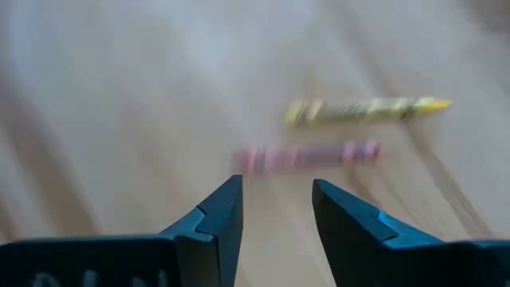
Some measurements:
**Question:** Does a band rising from the image's bottom edge touch the pink crayon at (311, 155) before it touches the yellow crayon at (366, 110)?
**Answer:** yes

**Question:** To drag the yellow crayon at (366, 110) toward the centre of the photo, which way should it be pulled, left or right?
**Answer:** left

